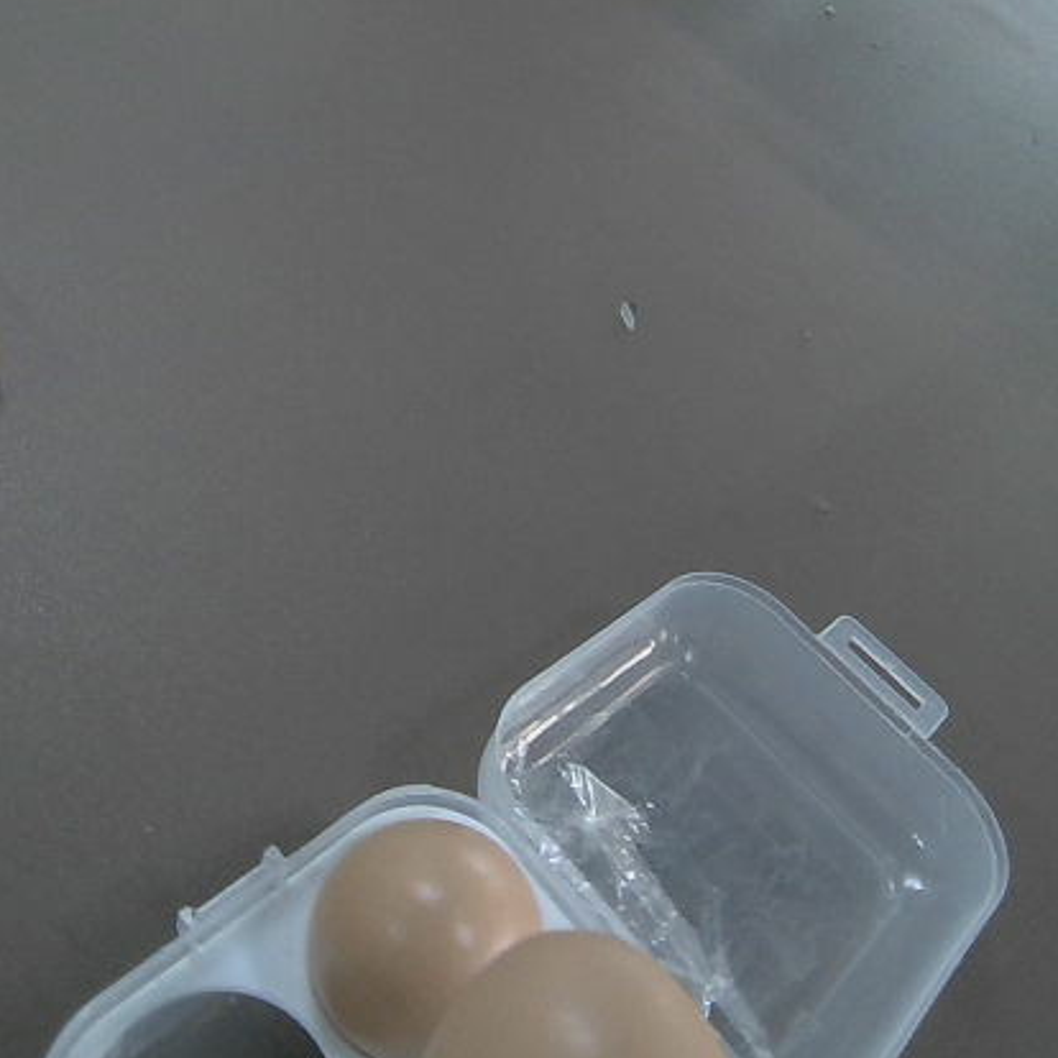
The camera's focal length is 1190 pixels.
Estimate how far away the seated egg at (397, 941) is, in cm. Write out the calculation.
True size: about 4.0 cm
Opposite edges: (328, 1018), (489, 840)
Size in the image = sqrt((489 - 328)^2 + (1018 - 840)^2) = 240 px
Distance = focal length * true size / size in the image = 1190 * 4.0 / 240 = 19.8 cm
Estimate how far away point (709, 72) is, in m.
0.52
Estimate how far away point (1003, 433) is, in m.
0.42
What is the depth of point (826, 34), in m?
0.58
